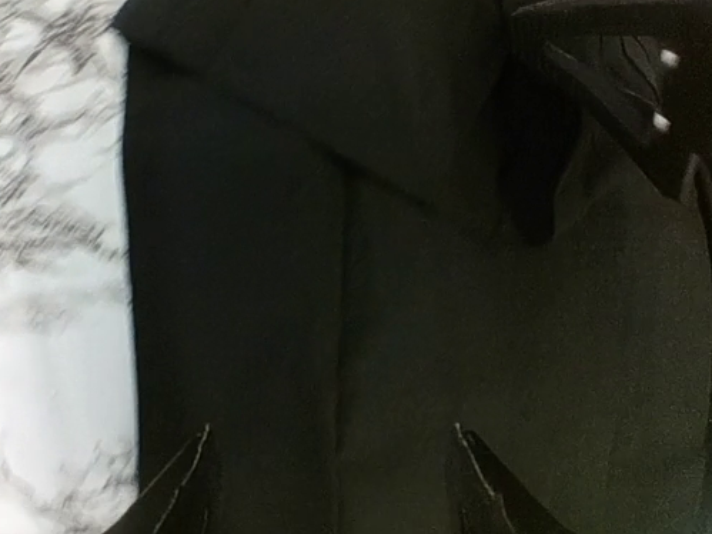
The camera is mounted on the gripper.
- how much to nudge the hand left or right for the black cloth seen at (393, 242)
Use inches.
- It comes to 0.9 inches to the right.
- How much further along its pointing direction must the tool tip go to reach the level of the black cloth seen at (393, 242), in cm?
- 10.4 centimetres forward.
